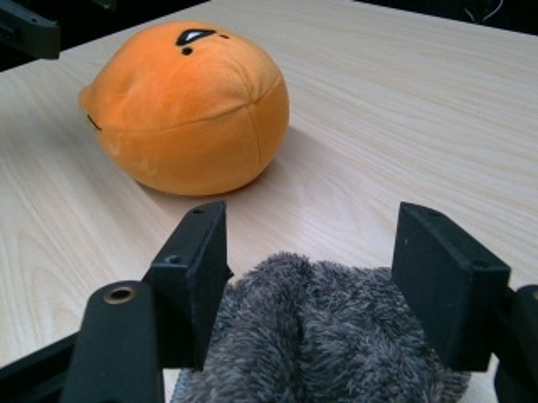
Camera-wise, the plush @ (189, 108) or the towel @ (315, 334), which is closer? That's the towel.
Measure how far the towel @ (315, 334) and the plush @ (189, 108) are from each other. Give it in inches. I get 5.4 in.
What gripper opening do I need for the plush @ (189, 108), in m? The plush @ (189, 108): about 0.112 m.
